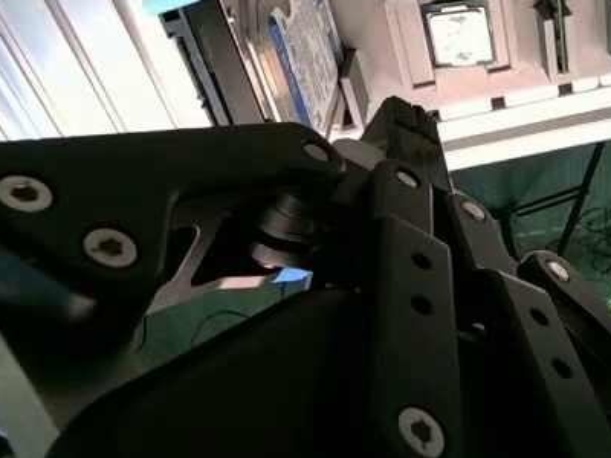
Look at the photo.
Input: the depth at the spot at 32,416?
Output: 7.2 centimetres
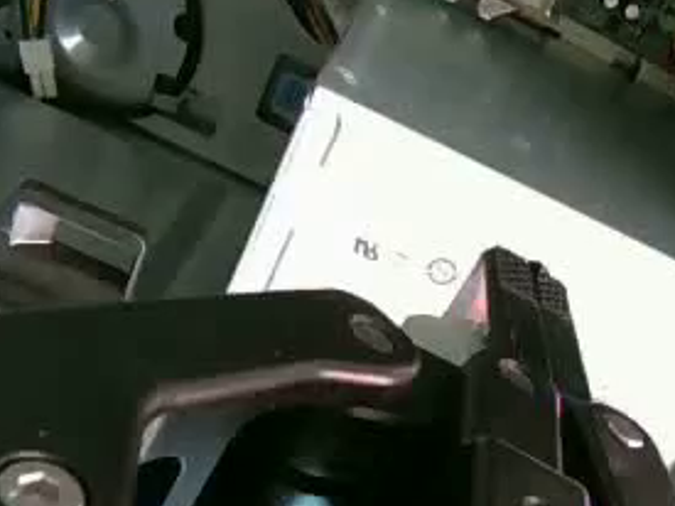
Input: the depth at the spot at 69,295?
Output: 23.2 centimetres
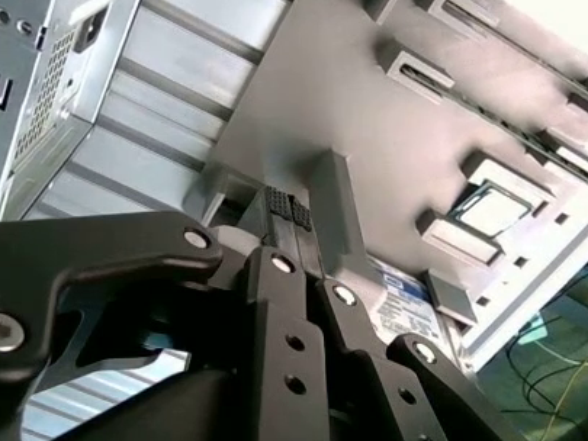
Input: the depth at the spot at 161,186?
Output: 38.1 centimetres
